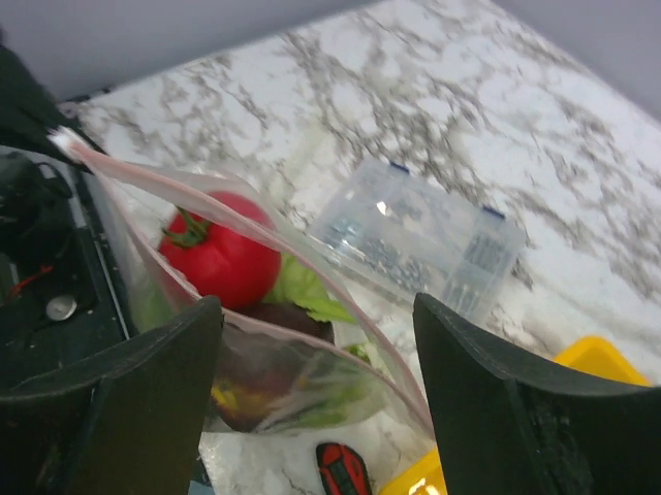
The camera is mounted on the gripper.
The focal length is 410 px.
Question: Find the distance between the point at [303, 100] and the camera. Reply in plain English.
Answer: The point at [303, 100] appears at a camera distance of 58.9 centimetres.

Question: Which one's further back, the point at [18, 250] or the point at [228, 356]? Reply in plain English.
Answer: Looking at the point at [18, 250] and the point at [228, 356], the one further back is the point at [18, 250].

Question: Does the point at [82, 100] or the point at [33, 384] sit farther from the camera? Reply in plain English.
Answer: Comparing the point at [33, 384] and the point at [82, 100], the more distant object is the point at [82, 100].

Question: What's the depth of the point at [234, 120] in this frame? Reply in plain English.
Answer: The z-distance from the camera to the point at [234, 120] is 57.1 centimetres.

